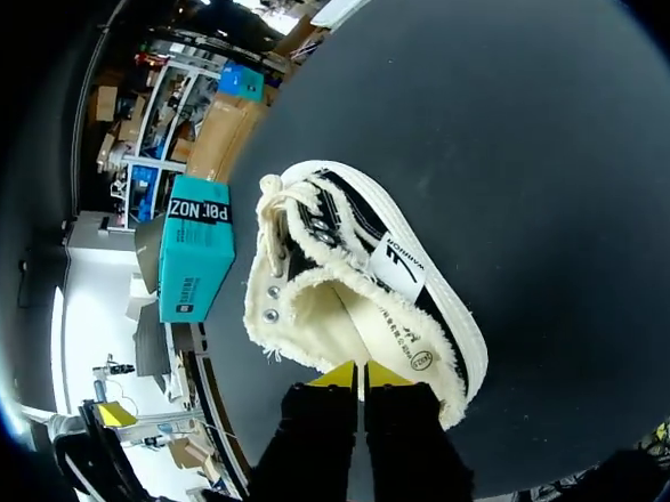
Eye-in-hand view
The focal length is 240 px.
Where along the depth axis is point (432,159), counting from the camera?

17.6cm from the camera.

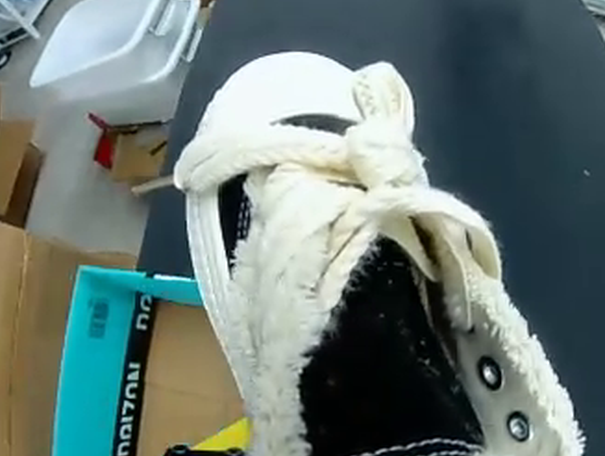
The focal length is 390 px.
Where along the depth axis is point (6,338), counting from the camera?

51.4cm from the camera.

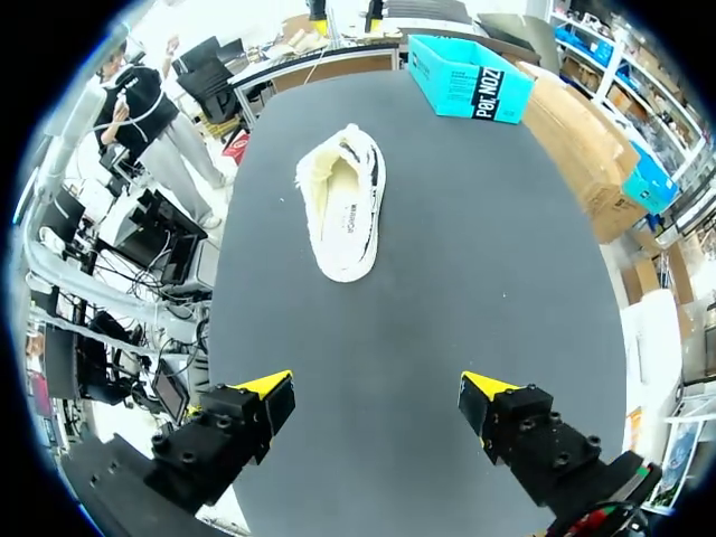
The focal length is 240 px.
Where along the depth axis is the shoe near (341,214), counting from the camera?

30.7cm from the camera.

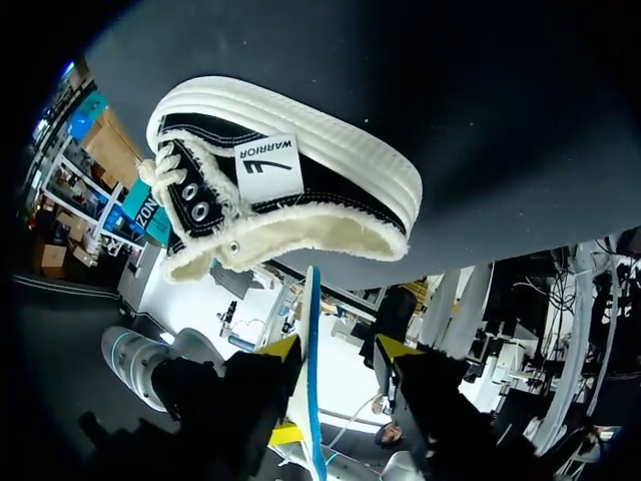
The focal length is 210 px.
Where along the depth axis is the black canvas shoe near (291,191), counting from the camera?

10.3cm from the camera.

